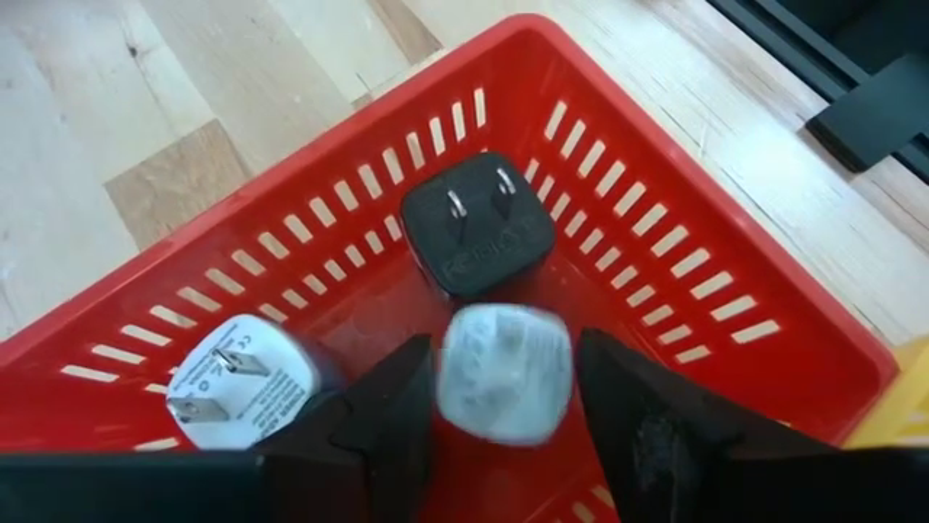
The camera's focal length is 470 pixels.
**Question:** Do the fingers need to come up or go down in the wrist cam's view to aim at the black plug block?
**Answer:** up

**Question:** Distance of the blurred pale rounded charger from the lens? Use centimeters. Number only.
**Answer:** 10

